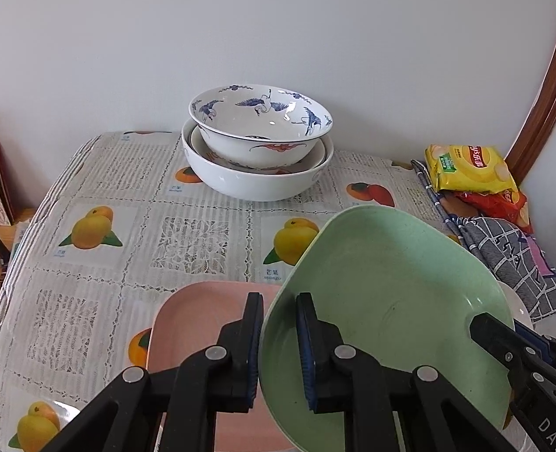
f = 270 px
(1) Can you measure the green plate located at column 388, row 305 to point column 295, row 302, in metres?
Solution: 0.062 metres
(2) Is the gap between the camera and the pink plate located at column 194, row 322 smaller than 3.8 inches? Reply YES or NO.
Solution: NO
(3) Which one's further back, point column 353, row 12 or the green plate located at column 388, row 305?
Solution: Point column 353, row 12
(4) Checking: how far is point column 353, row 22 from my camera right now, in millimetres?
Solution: 325 millimetres
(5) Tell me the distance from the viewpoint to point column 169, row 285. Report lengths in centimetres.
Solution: 24.2 centimetres
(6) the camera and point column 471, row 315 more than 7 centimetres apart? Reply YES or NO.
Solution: YES
